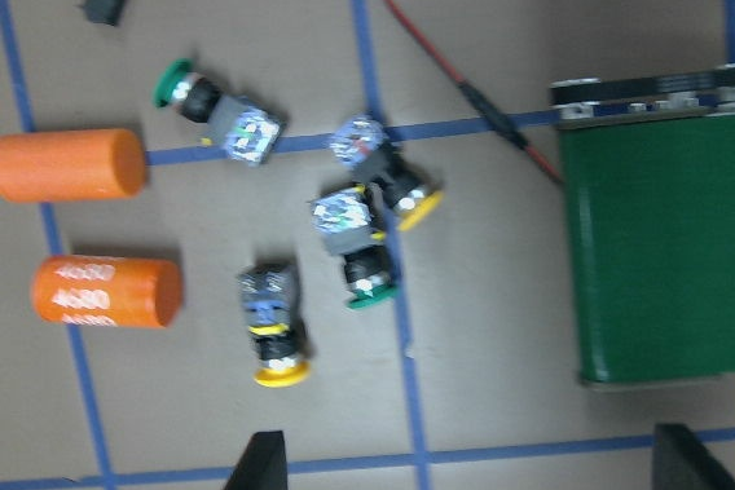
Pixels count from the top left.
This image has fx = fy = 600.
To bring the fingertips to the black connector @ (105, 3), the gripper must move twenty-one centimetres to the left, seventeen centimetres up and twenty-three centimetres forward.
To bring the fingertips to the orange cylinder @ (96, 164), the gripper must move twenty-one centimetres to the left, seven centimetres up and twenty-one centimetres forward.
